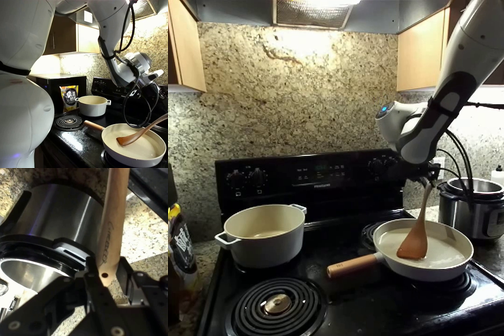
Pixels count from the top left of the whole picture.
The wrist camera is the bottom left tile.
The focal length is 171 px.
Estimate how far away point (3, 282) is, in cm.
120.3
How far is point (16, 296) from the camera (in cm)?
147.7
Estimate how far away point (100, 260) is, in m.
0.153
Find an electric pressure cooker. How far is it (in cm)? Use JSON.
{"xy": [61, 212], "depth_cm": 31.9}
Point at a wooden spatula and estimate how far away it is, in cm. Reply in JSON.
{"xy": [113, 221], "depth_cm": 15.1}
